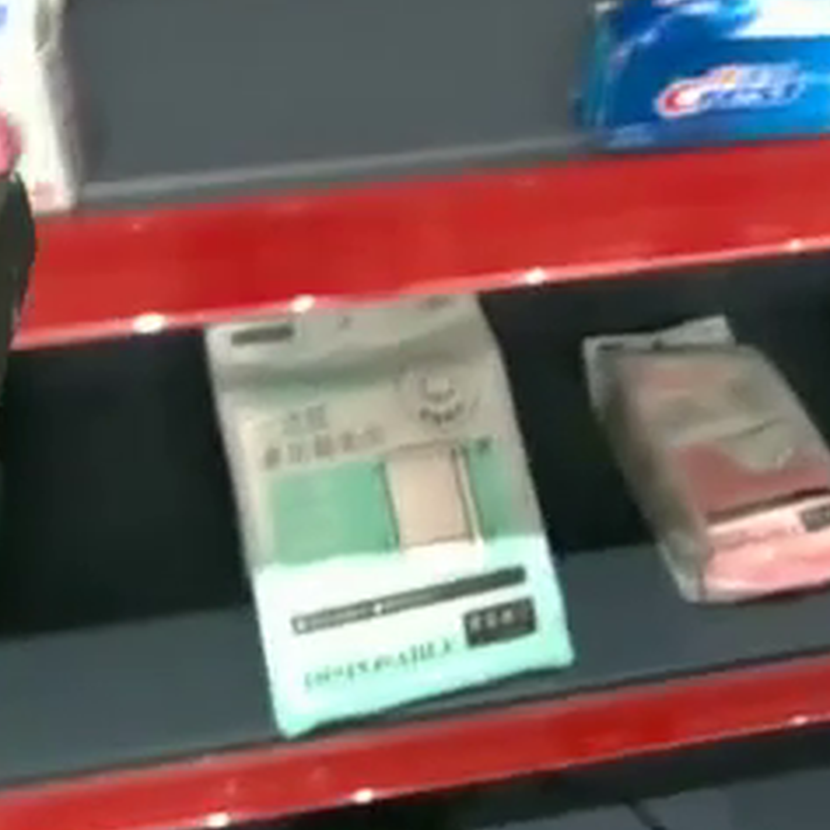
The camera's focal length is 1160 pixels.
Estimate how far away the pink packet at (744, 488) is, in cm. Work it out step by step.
Physical size ~ 19.6 cm
Endpoints: (670, 329), (791, 590)
Size in the image = sqrt((791 - 670)**2 + (590 - 329)**2) = 288 px
Depth = focal length * physical size / size in the image = 1160 * 19.6 / 288 = 78.9 cm
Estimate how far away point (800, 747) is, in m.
1.00
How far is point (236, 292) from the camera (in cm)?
38.0
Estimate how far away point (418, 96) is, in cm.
40.9
